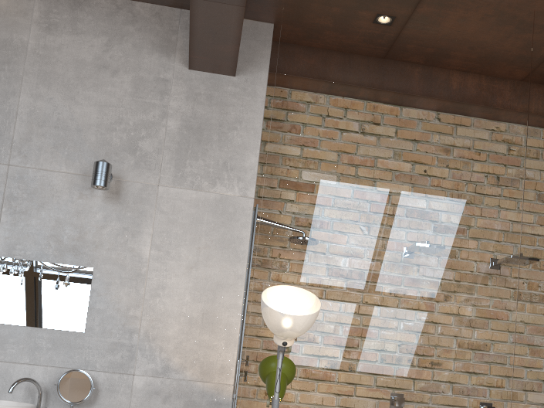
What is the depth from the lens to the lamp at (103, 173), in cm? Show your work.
Edge pixels: (102, 159), (102, 190)
True size across the view ≈ 17.3 cm
Apparent size = 190 - 159 = 31 px
Focal length ≈ 680 px
Depth = focal length × true size / apparent size = 680 × 17.3 / 31 = 379.5 cm
